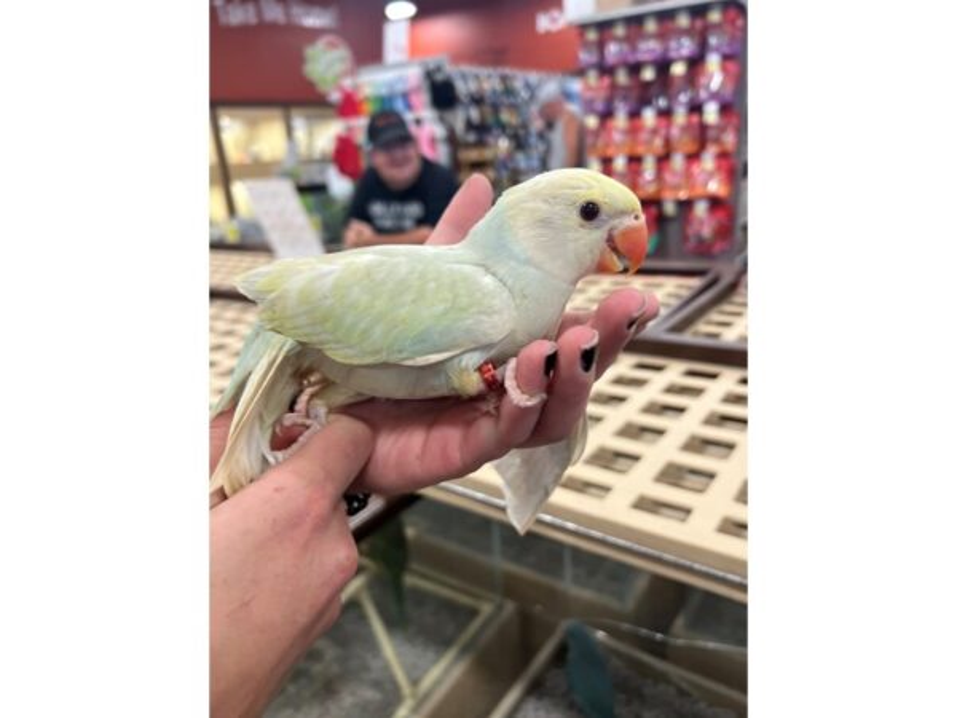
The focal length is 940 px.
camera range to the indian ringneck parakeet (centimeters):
35.1
